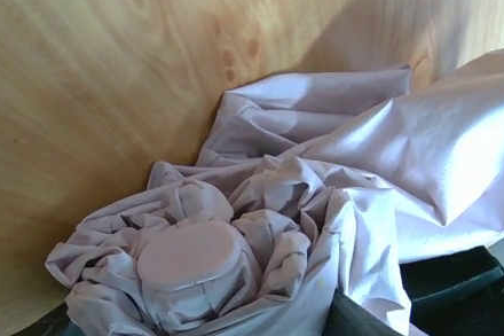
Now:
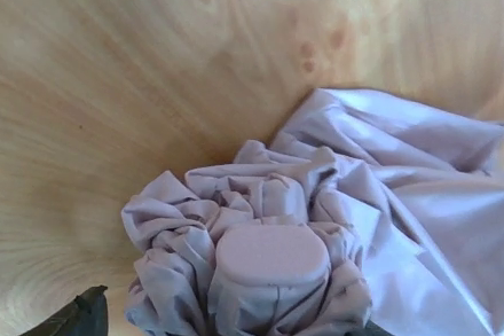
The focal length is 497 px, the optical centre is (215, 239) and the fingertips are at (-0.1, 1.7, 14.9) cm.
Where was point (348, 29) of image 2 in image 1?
[262, 39]
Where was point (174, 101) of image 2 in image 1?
[110, 110]
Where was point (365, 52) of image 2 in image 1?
[275, 62]
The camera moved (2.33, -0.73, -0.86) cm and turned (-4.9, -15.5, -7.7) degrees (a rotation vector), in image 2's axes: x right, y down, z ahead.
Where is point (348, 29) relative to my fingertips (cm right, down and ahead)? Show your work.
Same point in image 1: (262, 39)
Lens distortion: small
With the camera's turn undone = (262, 39) rotated by (4.9, 15.5, 7.7) degrees = (443, -11)
Parallax in x = 443 - 348 = 95 px
Pixels from centre = 443 - 215 = 228 px
Depth = (focal length · move right - pixels from centre · move ahead) / parallax = (497 · 2.33 - 228 · (-0.86)) / 95 = (1158.01 - (-196.08)) / 95 = 1354.09 / 95 = 14.3 cm
Right of the camera = (x - centre x) · depth / focal length = (348 - 215) · 14.3 / 497 = 3.8 cm
Down from the camera = (y - centre y) · depth / focal length = (29 - 239) · 14.3 / 497 = -6.0 cm
From the fingertips = (right, down, depth) - fingertips = (3.8, -6.0, 14.3) - (-0.1, 1.7, 14.9) = (3.9, -7.7, -0.6) cm
Between the fingers? no
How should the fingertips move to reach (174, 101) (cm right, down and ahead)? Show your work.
Same point in image 1: (110, 110)
Lens distortion: small
With the camera's turn undone = (110, 110) rotated by (4.9, 15.5, 7.7) degrees = (266, 62)
Parallax in x = 266 - 174 = 92 px
Pixels from centre = 266 - 215 = 51 px
Depth = (focal length · move right - pixels from centre · move ahead) / parallax = (497 · 2.33 - 51 · (-0.86)) / 92 = (1158.01 - (-43.86)) / 92 = 1201.87 / 92 = 13.1 cm
Right of the camera = (x - centre x) · depth / focal length = (174 - 215) · 13.1 / 497 = -1.1 cm
Down from the camera = (y - centre y) · depth / focal length = (101 - 239) · 13.1 / 497 = -3.6 cm
From the fingertips = (right, down, depth) - fingertips = (-1.1, -3.6, 13.1) - (-0.1, 1.7, 14.9) = (-1.0, -5.3, -1.8) cm
Between the fingers? no
